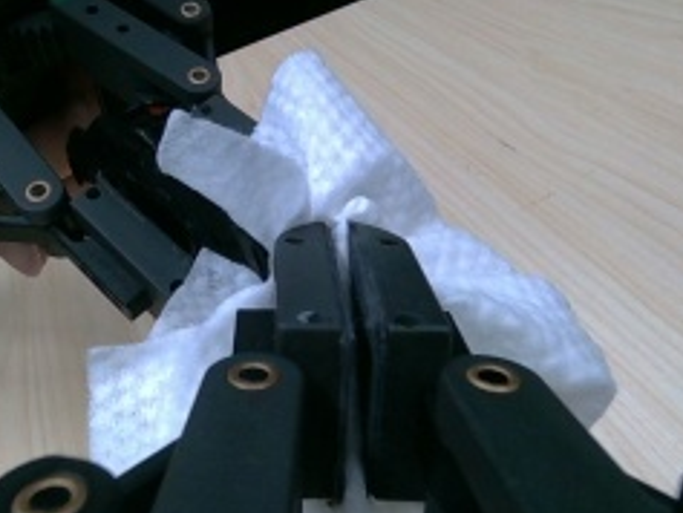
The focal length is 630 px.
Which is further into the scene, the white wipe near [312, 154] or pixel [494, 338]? white wipe near [312, 154]
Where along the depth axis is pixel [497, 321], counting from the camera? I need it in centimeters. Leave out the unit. 10.1
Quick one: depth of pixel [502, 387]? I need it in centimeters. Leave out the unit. 6.9
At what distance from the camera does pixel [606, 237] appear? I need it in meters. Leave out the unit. 0.282
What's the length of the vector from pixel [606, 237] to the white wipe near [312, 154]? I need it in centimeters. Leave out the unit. 19.9
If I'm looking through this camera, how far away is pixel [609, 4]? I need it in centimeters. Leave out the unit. 42.7
